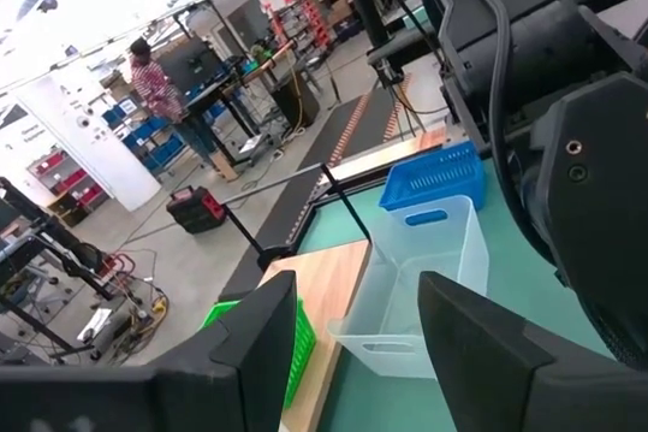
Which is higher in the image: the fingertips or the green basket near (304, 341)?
The fingertips.
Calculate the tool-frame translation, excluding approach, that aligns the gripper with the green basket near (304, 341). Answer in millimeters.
Left: 32 millimeters, then down: 228 millimeters.
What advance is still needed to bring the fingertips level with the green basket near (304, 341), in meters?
0.275 meters.
